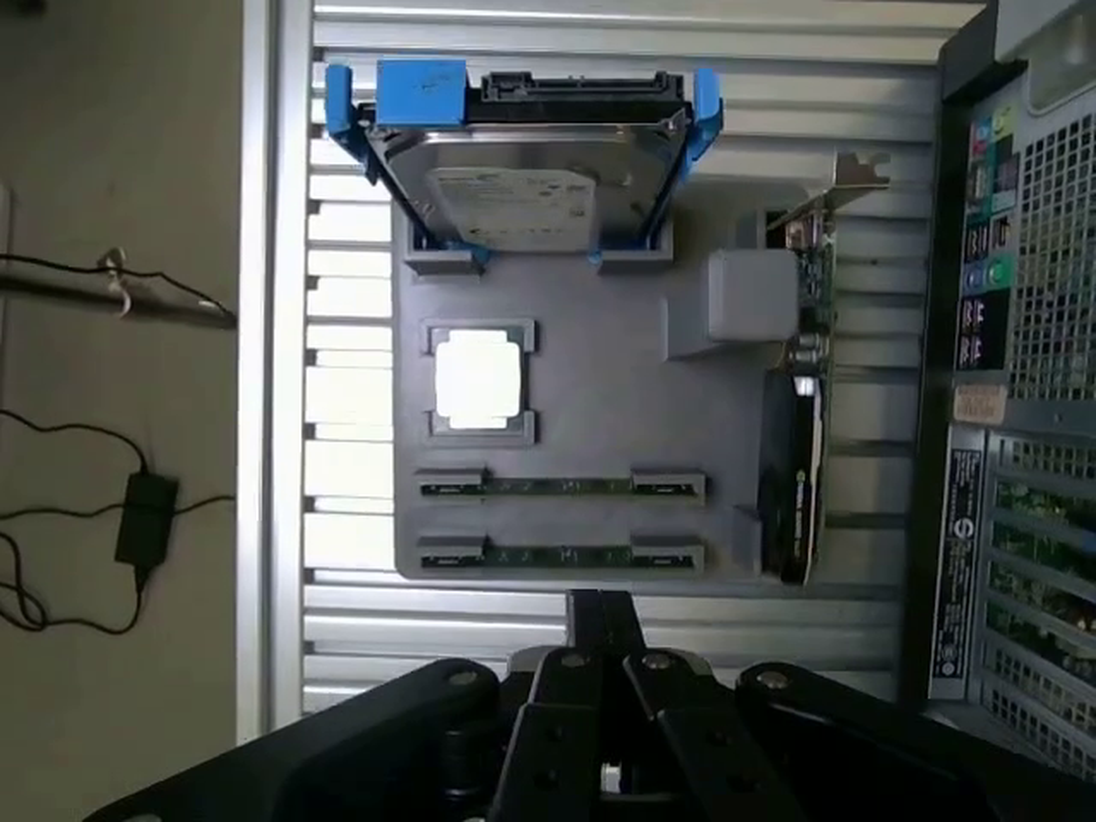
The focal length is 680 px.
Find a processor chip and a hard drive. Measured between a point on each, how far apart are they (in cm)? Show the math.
Processor chip: pixel (480, 379), depth ≈ 33.9 cm
Hard drive: pixel (514, 180), depth ≈ 23.8 cm
Offset in the image plane ≈ 6.8 cm
Depth offset = 33.9 - 23.8 = 10.1 cm
Straight-line distance = √(offset in the image plane² + depth offset²) = √(6.8² + 10.1²) = 12.2 cm
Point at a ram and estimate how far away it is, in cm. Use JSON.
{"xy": [560, 553], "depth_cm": 35.4}
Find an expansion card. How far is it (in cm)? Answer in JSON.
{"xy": [790, 463], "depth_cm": 28.3}
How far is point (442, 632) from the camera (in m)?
0.36
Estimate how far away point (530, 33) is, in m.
0.35
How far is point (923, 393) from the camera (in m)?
0.34
